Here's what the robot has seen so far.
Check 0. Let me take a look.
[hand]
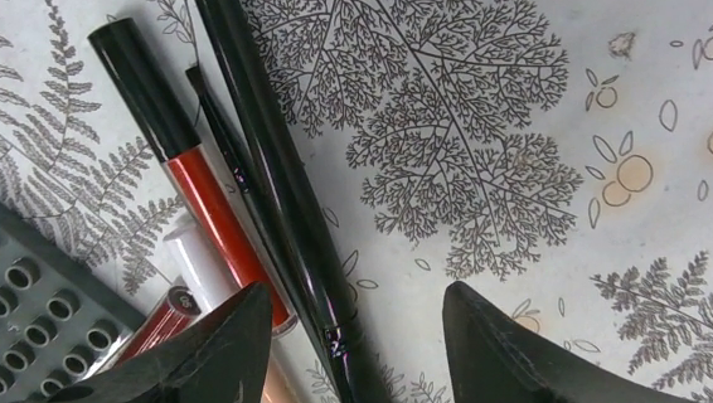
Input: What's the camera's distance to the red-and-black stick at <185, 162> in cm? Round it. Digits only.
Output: 16
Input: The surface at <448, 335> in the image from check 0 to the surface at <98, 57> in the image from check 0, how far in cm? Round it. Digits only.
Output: 12
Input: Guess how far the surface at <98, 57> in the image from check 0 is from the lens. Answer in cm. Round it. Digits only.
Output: 15
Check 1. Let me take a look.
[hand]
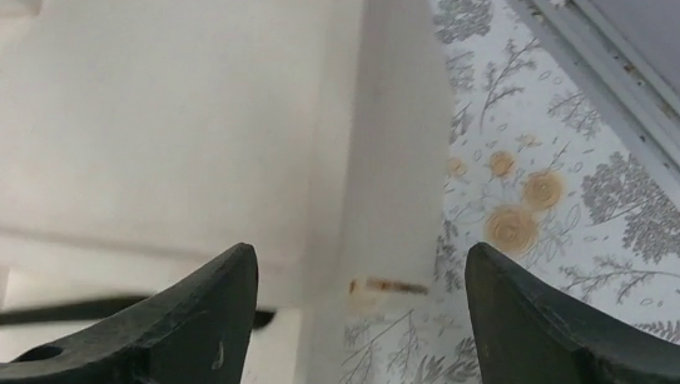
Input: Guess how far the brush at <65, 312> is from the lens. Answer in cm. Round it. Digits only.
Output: 33
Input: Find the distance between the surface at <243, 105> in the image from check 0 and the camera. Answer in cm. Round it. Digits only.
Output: 15
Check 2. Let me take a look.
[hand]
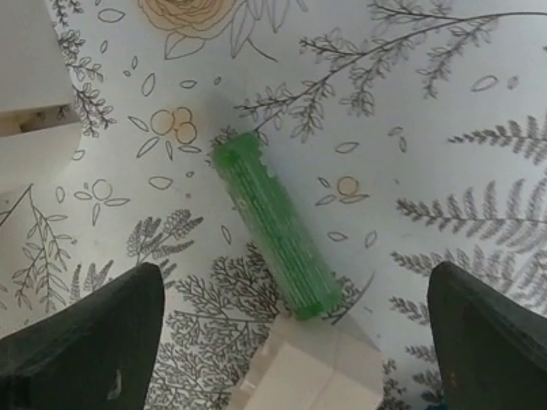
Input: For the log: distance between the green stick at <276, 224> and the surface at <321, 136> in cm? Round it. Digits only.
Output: 4
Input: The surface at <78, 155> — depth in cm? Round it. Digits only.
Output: 23
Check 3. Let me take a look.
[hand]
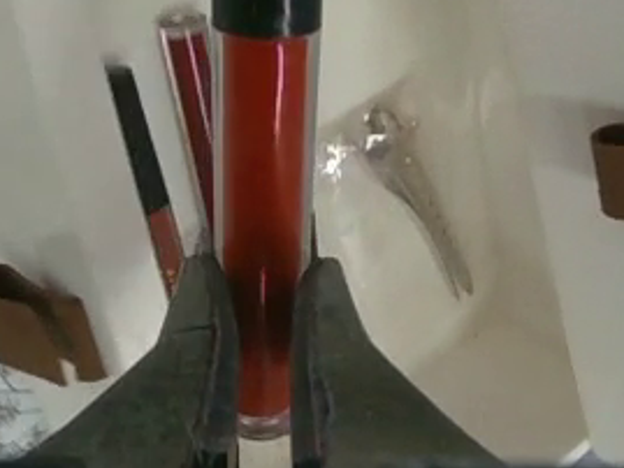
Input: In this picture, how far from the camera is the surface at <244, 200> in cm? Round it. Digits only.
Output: 12
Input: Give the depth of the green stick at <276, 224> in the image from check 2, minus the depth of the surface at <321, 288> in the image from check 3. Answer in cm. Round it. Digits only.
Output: 8
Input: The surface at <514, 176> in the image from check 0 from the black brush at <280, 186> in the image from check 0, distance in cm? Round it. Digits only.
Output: 7
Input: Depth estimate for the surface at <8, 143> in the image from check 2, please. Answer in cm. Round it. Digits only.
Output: 18
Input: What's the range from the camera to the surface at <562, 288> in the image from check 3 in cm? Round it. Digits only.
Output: 29
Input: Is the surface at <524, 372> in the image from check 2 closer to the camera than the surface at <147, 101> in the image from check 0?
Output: Yes
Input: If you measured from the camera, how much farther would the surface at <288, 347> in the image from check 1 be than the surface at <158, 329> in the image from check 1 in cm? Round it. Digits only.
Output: 20
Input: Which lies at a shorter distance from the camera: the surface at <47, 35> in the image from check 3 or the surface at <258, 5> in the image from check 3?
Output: surface at <258, 5> in the image from check 3
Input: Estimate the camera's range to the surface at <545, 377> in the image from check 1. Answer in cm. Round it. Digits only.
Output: 8
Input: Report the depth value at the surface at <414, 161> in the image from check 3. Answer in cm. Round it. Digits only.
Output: 33
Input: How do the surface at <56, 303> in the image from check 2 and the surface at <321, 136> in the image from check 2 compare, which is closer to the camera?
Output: surface at <321, 136> in the image from check 2
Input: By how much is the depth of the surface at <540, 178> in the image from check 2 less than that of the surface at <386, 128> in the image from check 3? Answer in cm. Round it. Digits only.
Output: 12
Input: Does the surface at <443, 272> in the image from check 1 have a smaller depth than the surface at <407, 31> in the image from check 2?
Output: No
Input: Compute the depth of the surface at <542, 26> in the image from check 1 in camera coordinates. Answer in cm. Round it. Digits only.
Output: 46
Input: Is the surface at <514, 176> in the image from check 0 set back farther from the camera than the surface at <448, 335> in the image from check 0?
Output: Yes
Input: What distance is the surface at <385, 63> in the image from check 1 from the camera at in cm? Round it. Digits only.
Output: 24
